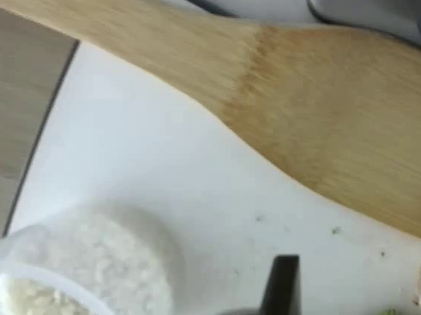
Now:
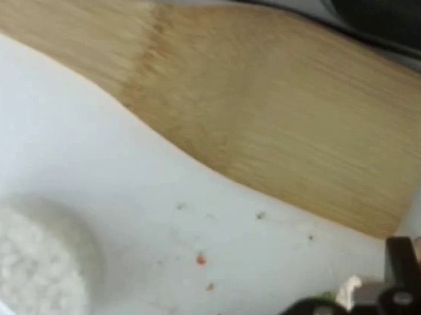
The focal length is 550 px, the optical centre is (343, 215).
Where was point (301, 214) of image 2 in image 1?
[375, 231]
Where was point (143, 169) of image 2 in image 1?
[227, 181]
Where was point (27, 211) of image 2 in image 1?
[119, 218]
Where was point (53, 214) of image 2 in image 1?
[142, 222]
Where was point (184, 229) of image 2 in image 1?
[262, 240]
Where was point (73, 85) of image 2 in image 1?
[168, 101]
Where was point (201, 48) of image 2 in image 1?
[293, 70]
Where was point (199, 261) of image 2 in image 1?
hidden
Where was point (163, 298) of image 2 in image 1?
[236, 306]
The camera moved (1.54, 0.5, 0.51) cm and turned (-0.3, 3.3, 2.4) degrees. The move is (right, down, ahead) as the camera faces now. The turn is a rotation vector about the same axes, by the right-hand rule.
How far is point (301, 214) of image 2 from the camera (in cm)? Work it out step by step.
In image 1: (375, 231)
Lens distortion: small
Without the rotation = (375, 231) rotated by (0.3, -3.3, -2.4) degrees = (344, 227)
Shift in x = 344 - 301 = 43 px
Pixels from centre = 344 - 343 = 1 px
Depth = (focal length × move right - pixels from centre × move ahead) / shift = (550 × 1.54 - 1 × 0.51) / 43 = (847 - 0.51) / 43 = 846.49 / 43 = 19.7 cm
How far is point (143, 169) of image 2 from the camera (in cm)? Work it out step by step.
In image 1: (227, 181)
Lens distortion: small
Without the rotation = (227, 181) rotated by (0.3, -3.3, -2.4) degrees = (192, 183)
Shift in x = 192 - 143 = 49 px
Pixels from centre = 192 - 343 = -151 px
Depth = (focal length × move right - pixels from centre × move ahead) / shift = (550 × 1.54 - (-151) × 0.51) / 49 = (847 - (-77.01)) / 49 = 924.01 / 49 = 18.9 cm
